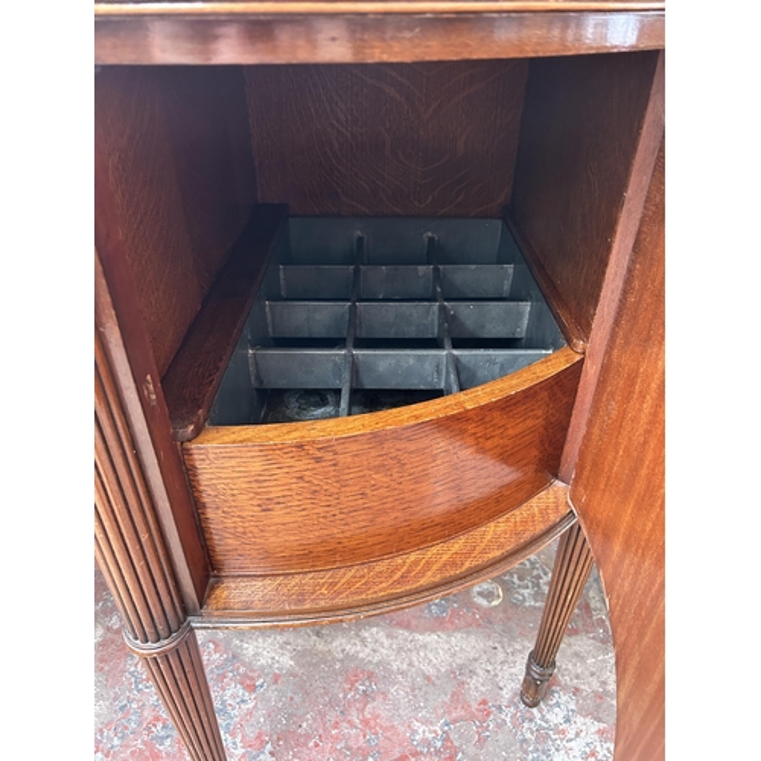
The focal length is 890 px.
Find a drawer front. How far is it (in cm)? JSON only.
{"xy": [378, 474], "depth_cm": 79.5}
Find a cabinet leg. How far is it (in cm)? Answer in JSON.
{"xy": [145, 554], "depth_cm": 74.9}
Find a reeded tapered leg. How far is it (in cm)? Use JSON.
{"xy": [557, 612], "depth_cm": 111.7}
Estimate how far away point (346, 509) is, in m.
0.81
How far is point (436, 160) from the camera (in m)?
1.19
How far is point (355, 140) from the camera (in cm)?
117.3
